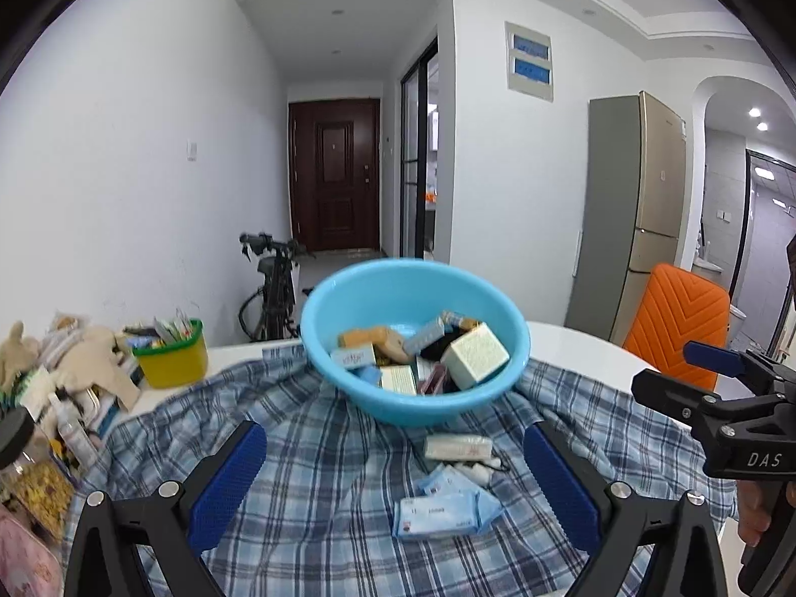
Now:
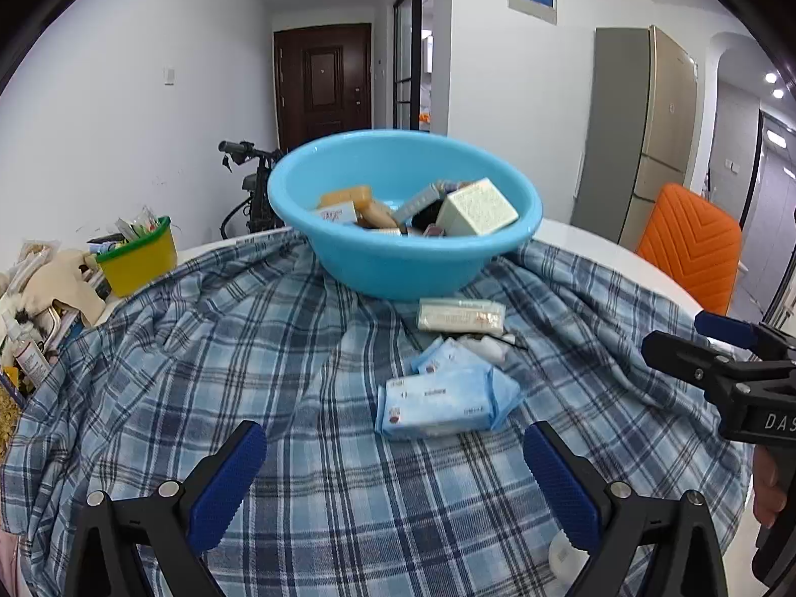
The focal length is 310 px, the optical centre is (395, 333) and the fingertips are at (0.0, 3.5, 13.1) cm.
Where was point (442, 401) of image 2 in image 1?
[441, 517]
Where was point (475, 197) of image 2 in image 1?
[473, 343]
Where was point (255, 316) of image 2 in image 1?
[292, 438]
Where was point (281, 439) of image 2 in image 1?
[323, 540]
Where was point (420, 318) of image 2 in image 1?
[426, 451]
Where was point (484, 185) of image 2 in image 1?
[481, 331]
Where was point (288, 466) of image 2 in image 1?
[329, 559]
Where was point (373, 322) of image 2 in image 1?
[389, 450]
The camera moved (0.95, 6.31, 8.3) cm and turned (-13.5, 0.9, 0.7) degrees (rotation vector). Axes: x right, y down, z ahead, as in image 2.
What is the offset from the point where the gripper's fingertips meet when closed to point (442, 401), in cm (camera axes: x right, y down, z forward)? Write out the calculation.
Same point in image 1: (441, 517)
Lens distortion: too large to triangulate
Depth ≈ 20.5 cm
Right of the camera = (x − centre x) × depth ÷ focal length = (442 − 395) × 20.5 ÷ 310 = 3.1 cm
Down from the camera = (y − centre y) × depth ÷ focal length = (401 − 333) × 20.5 ÷ 310 = 4.5 cm
Offset = (right, down, depth) − fingertips = (3.1, 4.5, 20.5) − (0.0, 3.5, 13.1) = (3.1, 1.0, 7.4) cm
Between the fingers? no
